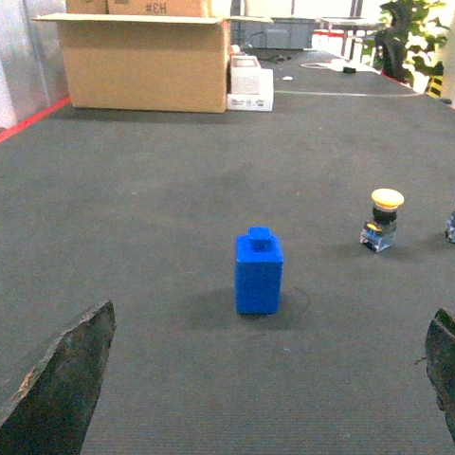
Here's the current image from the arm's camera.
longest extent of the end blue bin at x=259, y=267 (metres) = 0.093
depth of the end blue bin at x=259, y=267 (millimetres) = 376
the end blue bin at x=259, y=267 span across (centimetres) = 4.6
